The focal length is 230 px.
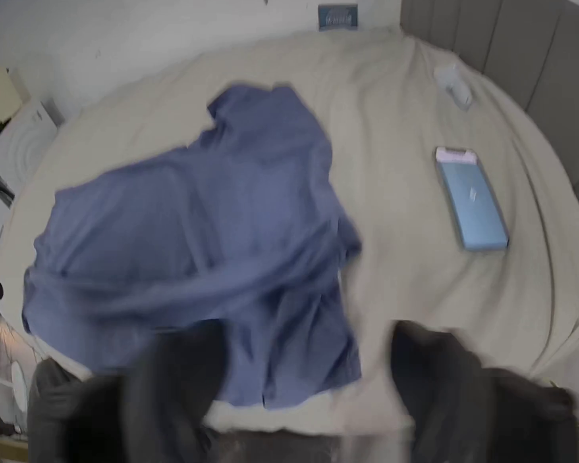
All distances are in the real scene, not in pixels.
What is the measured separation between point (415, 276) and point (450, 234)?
0.063 meters

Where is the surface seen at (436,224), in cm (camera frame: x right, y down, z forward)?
(15.0, -0.7, 19.9)

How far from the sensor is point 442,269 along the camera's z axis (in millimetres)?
176

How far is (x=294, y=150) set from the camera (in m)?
0.269

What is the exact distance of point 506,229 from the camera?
0.566 ft

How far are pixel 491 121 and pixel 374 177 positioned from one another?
262mm

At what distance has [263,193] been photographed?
245 mm

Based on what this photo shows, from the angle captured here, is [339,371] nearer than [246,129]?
Yes

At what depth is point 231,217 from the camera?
24.9 centimetres

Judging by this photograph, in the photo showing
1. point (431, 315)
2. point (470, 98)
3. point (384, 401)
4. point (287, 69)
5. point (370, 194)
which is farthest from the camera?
point (287, 69)

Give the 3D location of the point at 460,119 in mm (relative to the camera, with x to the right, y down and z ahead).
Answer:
(271, -180, 263)

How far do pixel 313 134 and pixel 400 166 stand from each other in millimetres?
119

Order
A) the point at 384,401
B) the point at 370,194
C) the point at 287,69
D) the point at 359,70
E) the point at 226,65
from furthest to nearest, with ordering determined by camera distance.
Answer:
1. the point at 226,65
2. the point at 287,69
3. the point at 359,70
4. the point at 370,194
5. the point at 384,401

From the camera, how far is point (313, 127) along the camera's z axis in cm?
28.5

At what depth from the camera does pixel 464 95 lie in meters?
0.268

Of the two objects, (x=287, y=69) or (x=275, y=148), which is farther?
(x=287, y=69)

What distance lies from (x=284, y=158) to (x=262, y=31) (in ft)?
3.139

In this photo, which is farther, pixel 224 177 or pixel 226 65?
pixel 226 65

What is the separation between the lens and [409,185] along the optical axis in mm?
225

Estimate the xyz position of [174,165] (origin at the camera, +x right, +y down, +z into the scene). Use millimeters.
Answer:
(-186, -104, 326)

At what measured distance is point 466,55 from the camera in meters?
0.310

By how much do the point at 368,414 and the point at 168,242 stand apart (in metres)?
0.274

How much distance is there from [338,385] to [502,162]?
1.125 feet
